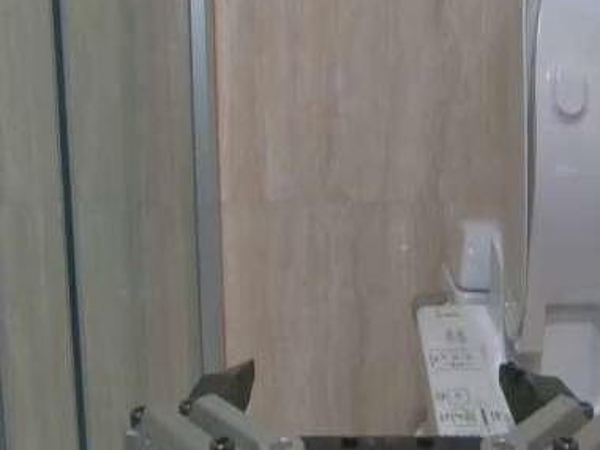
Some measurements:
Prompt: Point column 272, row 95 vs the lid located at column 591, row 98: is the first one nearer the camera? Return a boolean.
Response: False

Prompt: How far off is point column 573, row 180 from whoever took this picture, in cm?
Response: 46.6 cm, roughly.

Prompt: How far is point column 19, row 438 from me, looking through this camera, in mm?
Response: Somewhere near 491 mm.

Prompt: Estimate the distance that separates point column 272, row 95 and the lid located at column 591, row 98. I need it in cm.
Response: approx 50.3 cm

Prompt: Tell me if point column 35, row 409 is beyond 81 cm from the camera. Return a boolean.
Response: False

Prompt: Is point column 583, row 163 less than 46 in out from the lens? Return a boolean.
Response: True

